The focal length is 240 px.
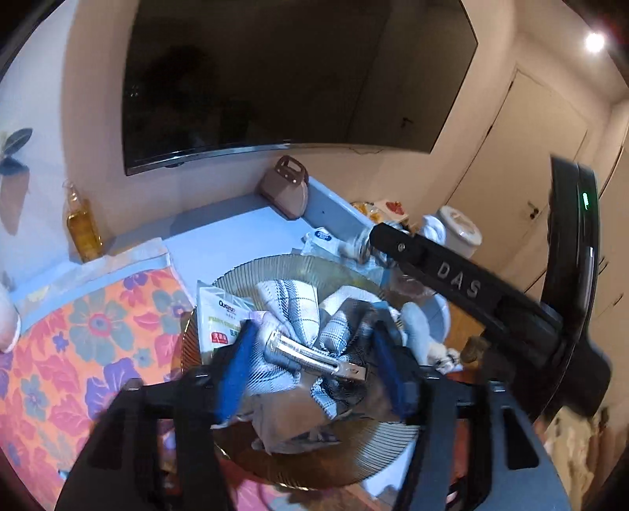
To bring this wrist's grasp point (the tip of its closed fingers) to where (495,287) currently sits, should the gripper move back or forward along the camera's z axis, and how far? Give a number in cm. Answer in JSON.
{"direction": "back", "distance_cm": 5.8}

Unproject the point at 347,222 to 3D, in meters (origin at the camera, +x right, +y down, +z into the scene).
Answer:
(0.065, -0.073, 0.441)

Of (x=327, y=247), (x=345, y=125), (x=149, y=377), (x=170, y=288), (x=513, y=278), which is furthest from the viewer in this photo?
(x=513, y=278)

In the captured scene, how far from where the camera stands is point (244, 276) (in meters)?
0.279

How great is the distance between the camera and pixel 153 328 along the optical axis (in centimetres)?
24.5

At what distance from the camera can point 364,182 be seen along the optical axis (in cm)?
84.1

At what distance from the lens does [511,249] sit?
1.626 meters

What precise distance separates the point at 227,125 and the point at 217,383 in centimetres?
28.7

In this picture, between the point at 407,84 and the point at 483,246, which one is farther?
the point at 483,246

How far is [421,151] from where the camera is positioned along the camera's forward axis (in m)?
0.736

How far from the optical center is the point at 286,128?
1.052ft

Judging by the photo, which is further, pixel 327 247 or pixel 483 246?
pixel 483 246

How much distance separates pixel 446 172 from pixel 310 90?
166.0 cm

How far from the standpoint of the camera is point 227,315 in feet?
0.764

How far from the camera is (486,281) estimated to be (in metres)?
0.075

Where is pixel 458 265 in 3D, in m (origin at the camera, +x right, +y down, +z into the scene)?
(0.060, 0.001, 0.087)

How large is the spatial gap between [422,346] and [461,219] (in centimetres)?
15.8

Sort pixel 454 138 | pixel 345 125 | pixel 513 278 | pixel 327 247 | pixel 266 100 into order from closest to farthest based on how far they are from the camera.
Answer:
1. pixel 266 100
2. pixel 327 247
3. pixel 345 125
4. pixel 454 138
5. pixel 513 278

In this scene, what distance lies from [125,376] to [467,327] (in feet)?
6.561

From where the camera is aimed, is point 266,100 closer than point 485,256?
Yes

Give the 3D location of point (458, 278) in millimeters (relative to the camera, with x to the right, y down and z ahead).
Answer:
(60, 7, 85)

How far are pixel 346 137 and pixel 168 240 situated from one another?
1.243 ft

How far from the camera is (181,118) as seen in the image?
8.03 inches

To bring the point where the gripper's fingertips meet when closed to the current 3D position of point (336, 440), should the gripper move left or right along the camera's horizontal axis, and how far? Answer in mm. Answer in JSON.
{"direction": "right", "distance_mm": 25}

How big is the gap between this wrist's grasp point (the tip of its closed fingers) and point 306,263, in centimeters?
21.4

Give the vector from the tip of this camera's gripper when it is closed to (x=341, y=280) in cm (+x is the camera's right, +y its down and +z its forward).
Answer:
(4.3, -0.8, 21.3)

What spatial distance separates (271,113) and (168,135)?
0.144m
